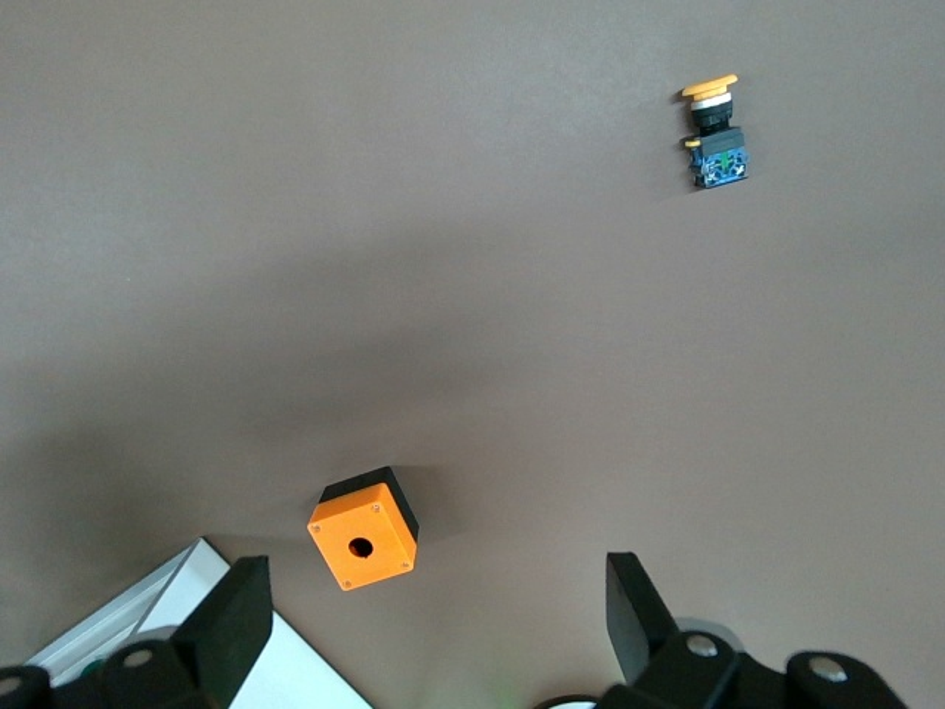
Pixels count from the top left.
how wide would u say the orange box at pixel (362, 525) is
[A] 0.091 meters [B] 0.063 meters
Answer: [A]
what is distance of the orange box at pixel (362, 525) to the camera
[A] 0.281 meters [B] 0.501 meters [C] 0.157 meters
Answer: [B]
